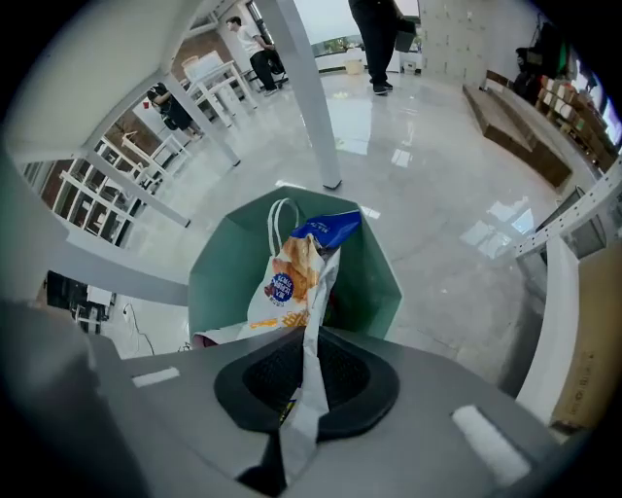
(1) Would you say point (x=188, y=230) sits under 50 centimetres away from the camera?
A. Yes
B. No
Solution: B. No
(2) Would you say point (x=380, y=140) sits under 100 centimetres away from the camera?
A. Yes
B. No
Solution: A. Yes
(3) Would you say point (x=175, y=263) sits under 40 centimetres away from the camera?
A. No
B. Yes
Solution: A. No
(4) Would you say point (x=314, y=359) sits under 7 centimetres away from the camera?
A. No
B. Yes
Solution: A. No
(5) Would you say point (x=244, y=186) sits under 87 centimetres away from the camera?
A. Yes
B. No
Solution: A. Yes
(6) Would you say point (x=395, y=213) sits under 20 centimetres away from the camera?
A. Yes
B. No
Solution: B. No
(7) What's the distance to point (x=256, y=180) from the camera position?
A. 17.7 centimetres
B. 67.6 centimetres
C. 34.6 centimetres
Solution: B. 67.6 centimetres
